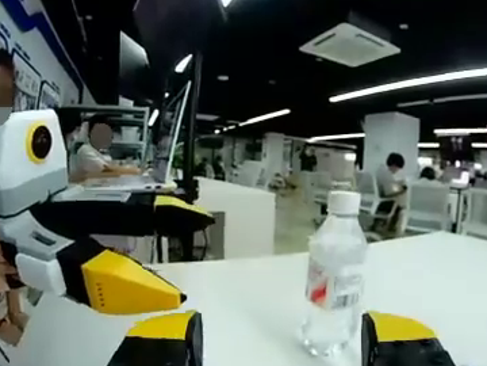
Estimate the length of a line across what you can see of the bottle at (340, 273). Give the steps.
Actual size ≈ 5.5 cm
Edge pixels: (309, 270), (363, 276)
Size in the image = √((363 - 309)² + (276 - 270)²) = 54 px
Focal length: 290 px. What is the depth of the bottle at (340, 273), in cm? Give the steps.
Depth = focal length × actual size / size in the image = 290 × 5.5 / 54 = 29.5 cm
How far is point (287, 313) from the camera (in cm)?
38.0
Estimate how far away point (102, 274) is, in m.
0.109
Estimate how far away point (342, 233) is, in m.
0.272
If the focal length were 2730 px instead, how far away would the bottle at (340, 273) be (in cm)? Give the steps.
Depth = focal length × actual size / size in the image = 2730 × 5.5 / 54 = 278.1 cm
